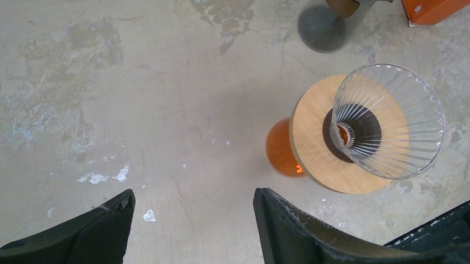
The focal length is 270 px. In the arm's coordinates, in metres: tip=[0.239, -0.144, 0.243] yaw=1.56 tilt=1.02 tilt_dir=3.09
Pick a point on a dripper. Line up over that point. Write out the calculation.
Dripper: at (388, 123)
Spot straight below the gripper: (195, 198)
Offset right in the image ≈ 0.184 m
Offset up in the image ≈ 0.072 m
Image right, in the arm's axes = (cos(yaw), sin(yaw)) = (cos(1.56), sin(1.56)) = (0.011, 1.000)
Image up, in the arm's axes = (-sin(yaw), cos(yaw)) = (-1.000, 0.011)
Move = offset right · image right + offset up · image up = 0.184 · (0.011, 1.000) + 0.072 · (-1.000, 0.011) = (-0.070, 0.185) m
Target = tip + move = (0.239, -0.144) + (-0.070, 0.185) = (0.169, 0.041) m
Distance to move = √((-0.070)² + 0.185²) = 0.198 m
Lined up before moving (within 0.02 m)? 0.198 ≥ 0.02, so no
